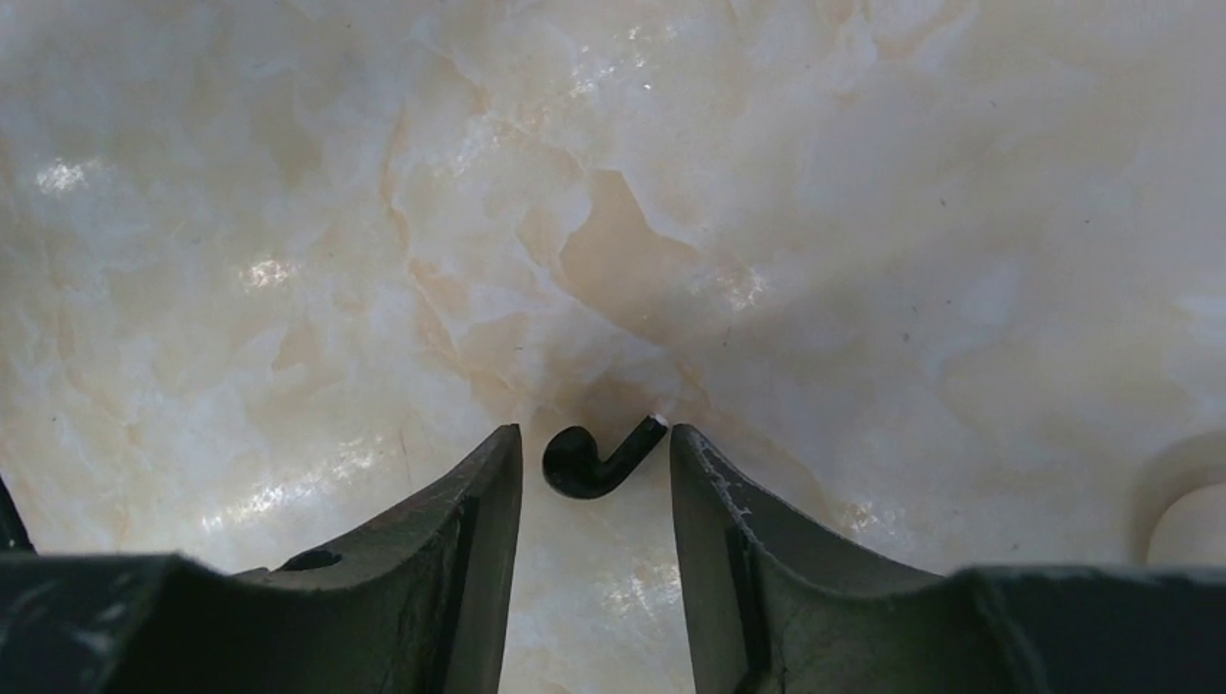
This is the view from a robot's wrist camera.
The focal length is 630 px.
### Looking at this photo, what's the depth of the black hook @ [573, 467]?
14.9 cm

